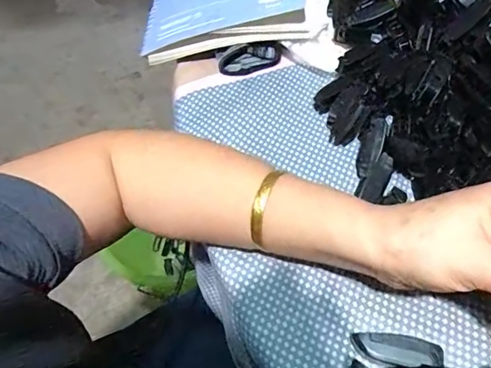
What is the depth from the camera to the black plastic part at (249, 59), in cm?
42.1
